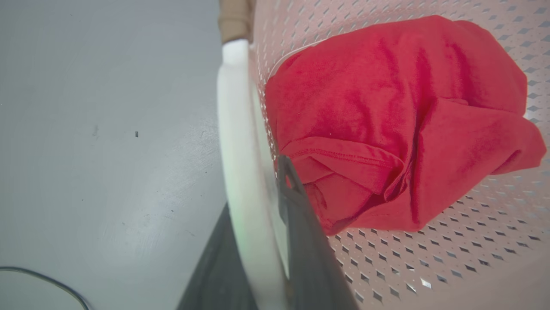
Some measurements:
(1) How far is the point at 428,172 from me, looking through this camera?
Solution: 22.8 cm
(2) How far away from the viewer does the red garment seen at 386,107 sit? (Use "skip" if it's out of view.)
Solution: 22.8 cm
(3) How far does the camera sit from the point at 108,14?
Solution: 34.9 cm
